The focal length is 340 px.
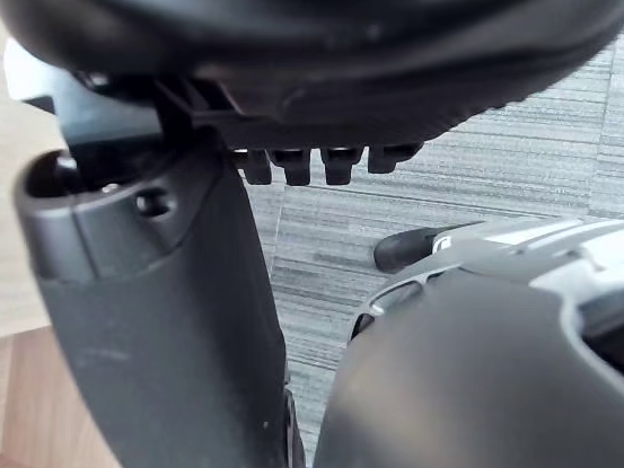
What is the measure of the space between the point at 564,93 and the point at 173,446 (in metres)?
0.669

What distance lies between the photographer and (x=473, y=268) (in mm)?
95

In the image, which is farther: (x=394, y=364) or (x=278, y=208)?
(x=278, y=208)

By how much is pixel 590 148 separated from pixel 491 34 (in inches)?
24.49

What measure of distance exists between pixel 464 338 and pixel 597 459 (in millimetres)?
25

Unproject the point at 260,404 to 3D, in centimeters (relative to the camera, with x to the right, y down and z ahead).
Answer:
(-1.0, 3.3, 6.6)

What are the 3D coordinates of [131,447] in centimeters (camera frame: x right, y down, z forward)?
(-3.3, 3.9, 6.1)

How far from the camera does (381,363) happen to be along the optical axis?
61mm

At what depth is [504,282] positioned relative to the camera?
3.11 inches

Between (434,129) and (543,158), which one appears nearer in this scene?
(434,129)

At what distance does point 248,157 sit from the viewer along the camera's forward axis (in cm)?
9.7

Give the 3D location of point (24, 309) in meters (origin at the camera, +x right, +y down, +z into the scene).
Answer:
(-0.243, 0.064, 0.277)

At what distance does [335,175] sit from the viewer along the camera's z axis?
13.1 centimetres

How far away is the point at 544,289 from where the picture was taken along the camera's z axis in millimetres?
72

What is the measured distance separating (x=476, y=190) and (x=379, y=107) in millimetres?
550

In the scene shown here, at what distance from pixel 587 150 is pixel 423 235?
26.9cm

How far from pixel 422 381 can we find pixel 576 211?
60.0cm

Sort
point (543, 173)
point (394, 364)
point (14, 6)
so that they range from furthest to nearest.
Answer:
point (543, 173) → point (394, 364) → point (14, 6)

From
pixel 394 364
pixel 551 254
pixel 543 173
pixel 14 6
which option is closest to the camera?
pixel 14 6

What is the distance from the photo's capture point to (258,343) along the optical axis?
6.6 cm

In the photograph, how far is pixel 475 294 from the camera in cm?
7.5

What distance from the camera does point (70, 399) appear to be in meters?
0.569

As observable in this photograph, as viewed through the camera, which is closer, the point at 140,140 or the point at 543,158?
the point at 140,140
